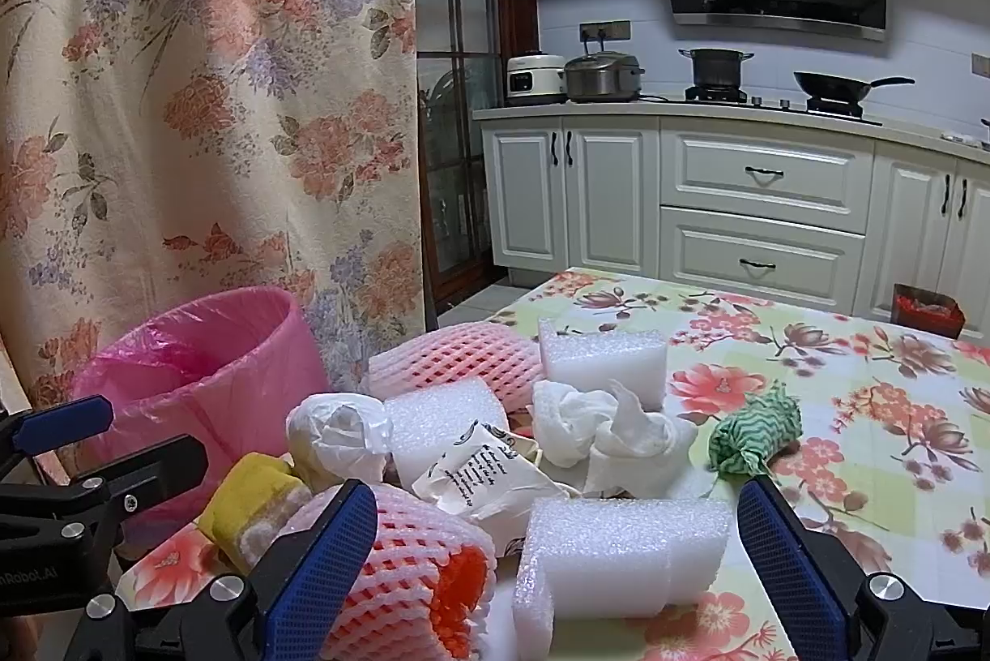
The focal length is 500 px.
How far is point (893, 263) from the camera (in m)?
1.382
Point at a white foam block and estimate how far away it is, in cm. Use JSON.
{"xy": [585, 361], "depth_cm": 33.6}
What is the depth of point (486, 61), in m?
2.095
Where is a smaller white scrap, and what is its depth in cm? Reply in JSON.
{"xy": [616, 559], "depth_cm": 19.3}
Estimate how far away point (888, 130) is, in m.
1.191
